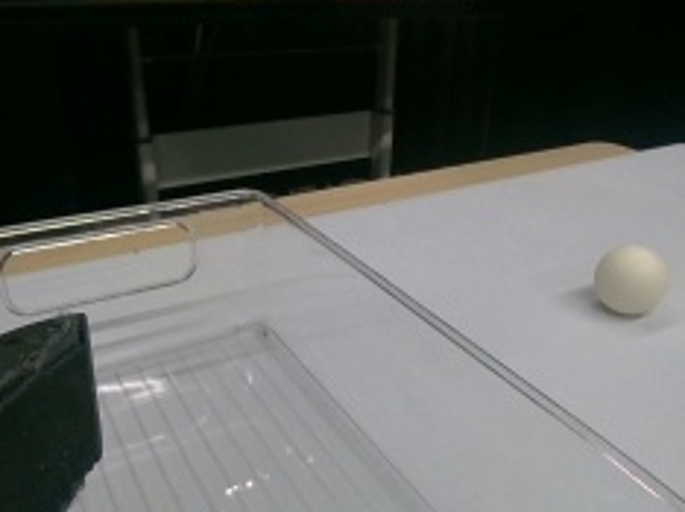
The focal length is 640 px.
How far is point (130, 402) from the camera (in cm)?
29.6
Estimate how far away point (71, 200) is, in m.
1.369
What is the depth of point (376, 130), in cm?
201.9
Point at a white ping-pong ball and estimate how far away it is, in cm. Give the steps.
Pixel: (633, 276)
Endpoints: (595, 280), (665, 280)
Size in the image = 665 − 595 = 70 px
Physical size ≈ 3.8 cm
Distance from the camera = focal length × physical size / size in the image = 640 × 3.8 / 70 = 34.7 cm
